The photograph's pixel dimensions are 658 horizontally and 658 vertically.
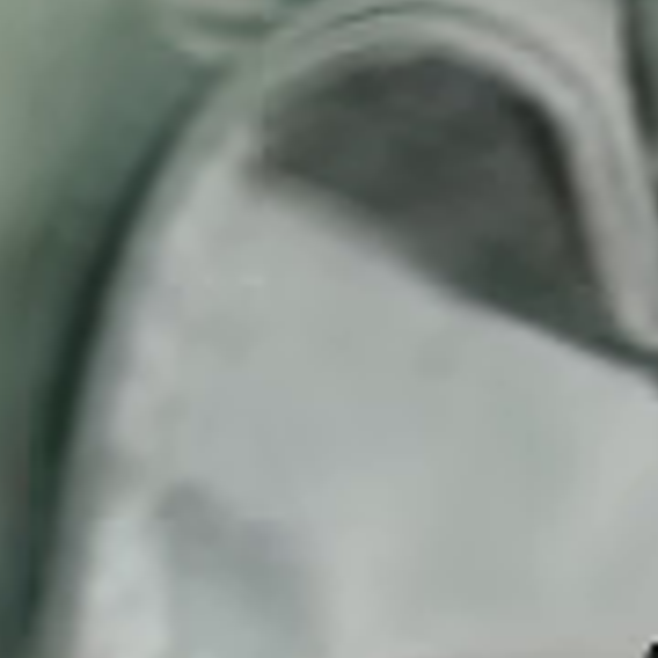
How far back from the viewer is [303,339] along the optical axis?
20.0cm

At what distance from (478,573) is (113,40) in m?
0.10

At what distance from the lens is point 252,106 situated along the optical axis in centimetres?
18.0

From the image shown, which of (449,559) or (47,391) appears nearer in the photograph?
(47,391)

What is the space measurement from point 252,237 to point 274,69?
0.061 feet

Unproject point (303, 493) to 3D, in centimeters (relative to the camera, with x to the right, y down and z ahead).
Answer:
(-0.3, 2.0, 21.1)

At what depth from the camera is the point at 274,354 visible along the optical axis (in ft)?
0.65

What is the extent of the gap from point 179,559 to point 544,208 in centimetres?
6.2

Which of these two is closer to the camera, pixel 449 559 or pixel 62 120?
pixel 62 120

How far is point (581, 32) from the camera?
20.4 cm

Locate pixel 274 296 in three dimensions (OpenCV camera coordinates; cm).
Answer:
(-0.6, -0.4, 19.4)

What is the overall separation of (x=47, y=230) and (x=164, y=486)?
3.7cm

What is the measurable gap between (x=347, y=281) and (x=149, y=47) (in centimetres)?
4.2

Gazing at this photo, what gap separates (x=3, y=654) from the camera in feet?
0.62

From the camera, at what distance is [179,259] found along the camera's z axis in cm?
18.2

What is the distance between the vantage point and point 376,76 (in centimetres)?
19.1

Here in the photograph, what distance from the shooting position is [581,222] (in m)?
0.22

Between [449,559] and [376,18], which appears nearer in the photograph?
[376,18]

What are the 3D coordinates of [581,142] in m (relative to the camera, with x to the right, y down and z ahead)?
(0.030, -0.022, 0.209)

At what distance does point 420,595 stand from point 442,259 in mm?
51

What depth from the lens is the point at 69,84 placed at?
0.547 ft
